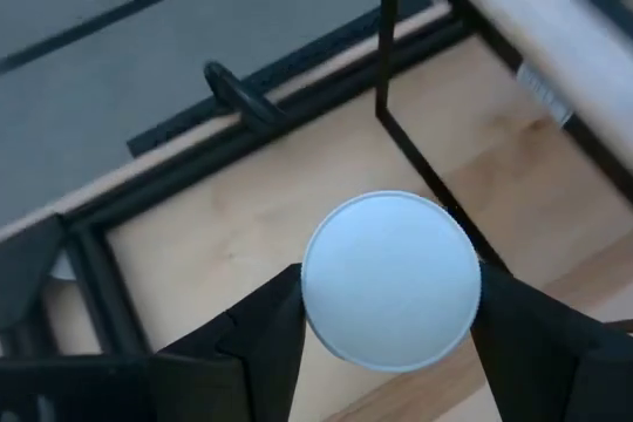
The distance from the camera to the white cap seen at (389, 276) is 0.10 metres.
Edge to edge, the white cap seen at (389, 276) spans 0.04 metres.
